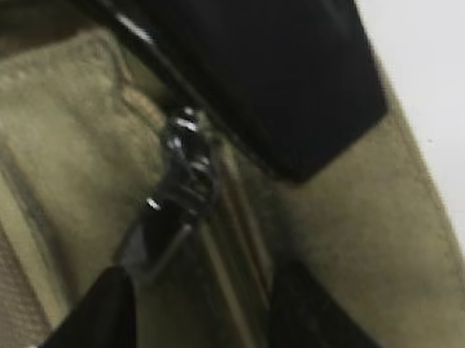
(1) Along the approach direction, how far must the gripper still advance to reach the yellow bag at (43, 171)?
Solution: 0.022 metres.
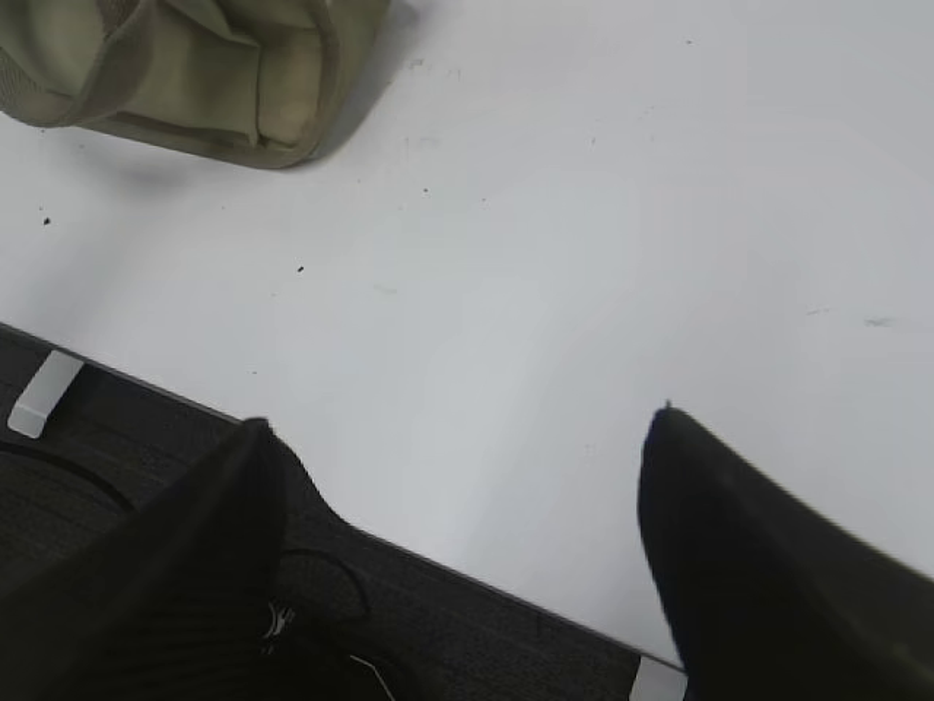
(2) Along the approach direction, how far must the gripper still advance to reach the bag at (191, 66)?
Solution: 0.314 metres.
